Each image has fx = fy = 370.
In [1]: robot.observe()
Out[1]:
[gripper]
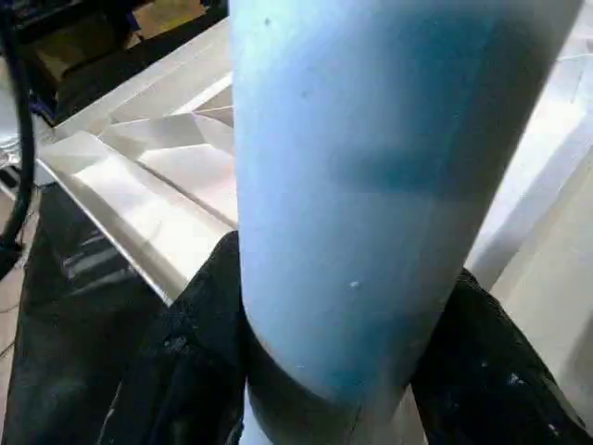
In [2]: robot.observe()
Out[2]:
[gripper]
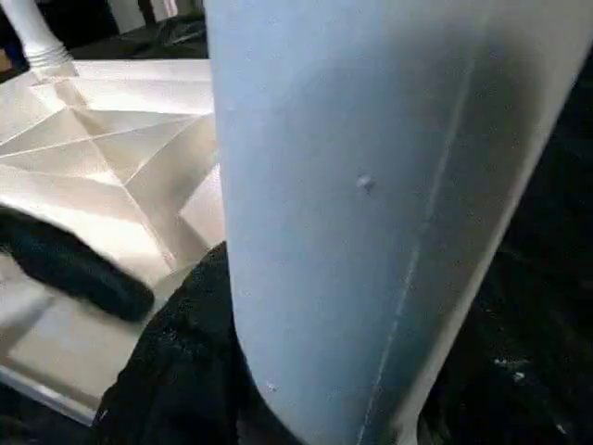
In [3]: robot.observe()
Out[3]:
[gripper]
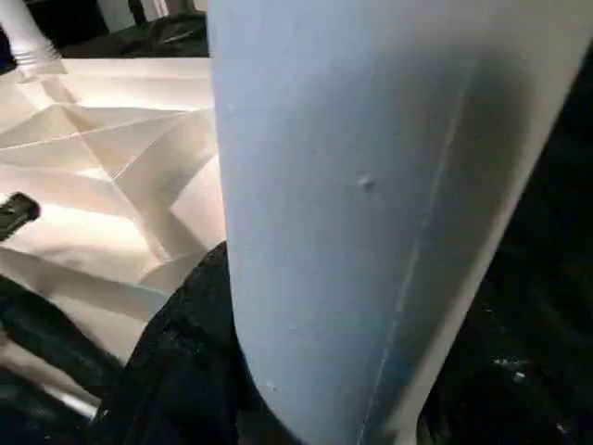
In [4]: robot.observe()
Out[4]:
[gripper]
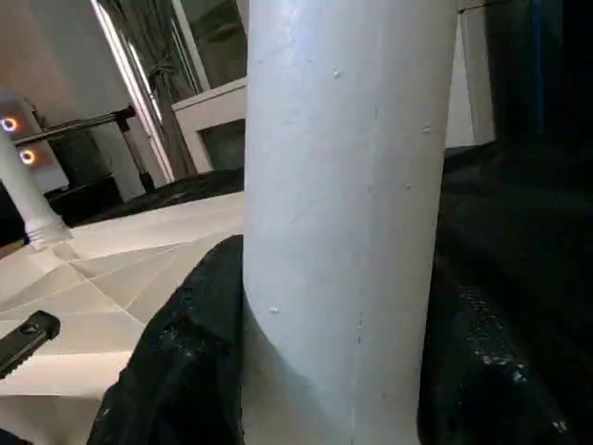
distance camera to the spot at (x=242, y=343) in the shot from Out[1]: 2.9 inches.
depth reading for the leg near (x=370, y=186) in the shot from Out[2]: 1.9 inches.
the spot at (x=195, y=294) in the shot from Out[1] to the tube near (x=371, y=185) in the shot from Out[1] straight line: 1.8 inches.
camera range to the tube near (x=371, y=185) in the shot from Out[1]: 2.0 inches.
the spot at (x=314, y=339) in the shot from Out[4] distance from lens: 2.8 inches.
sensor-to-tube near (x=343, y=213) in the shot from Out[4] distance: 2.6 inches.
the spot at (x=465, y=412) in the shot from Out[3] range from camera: 2.5 inches.
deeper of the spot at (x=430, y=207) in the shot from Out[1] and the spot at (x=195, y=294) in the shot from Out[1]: The spot at (x=195, y=294) in the shot from Out[1].
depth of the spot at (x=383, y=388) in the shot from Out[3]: 2.7 inches.
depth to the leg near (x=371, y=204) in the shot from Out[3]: 2.0 inches.
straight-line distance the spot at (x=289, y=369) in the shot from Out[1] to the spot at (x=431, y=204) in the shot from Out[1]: 1.7 inches.
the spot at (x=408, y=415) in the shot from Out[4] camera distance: 3.1 inches.
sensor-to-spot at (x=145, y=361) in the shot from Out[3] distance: 2.4 inches.
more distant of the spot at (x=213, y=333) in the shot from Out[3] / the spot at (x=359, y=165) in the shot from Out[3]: The spot at (x=213, y=333) in the shot from Out[3].
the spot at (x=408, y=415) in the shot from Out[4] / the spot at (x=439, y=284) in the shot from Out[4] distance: 1.1 inches.
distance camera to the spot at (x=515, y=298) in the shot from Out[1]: 8.5 inches.
